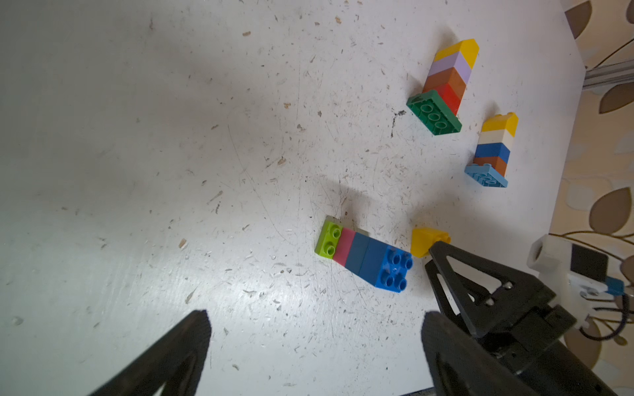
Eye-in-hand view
Q1. Mirror the photo across its vertical centre line. From the yellow lego brick at column 467, row 47, which way is the lime green brick at column 331, row 231 now, left or right?
A: left B: right
A1. B

Q2. In this frame rotated by 180 degrees, is the lime green brick at column 331, row 231 to the right or left of the yellow lego brick at column 467, row 47?
A: left B: right
A2. B

Q3. Suppose the image is a map with north at the bottom. Is the yellow lego brick at column 467, row 47 north of the lime green brick at column 331, row 231?
A: no B: yes
A3. A

Q4. Would the yellow lego brick at column 467, row 47 have a bigger row number than the lime green brick at column 331, row 231 in an image array where row 0 is the top?
A: no B: yes
A4. A

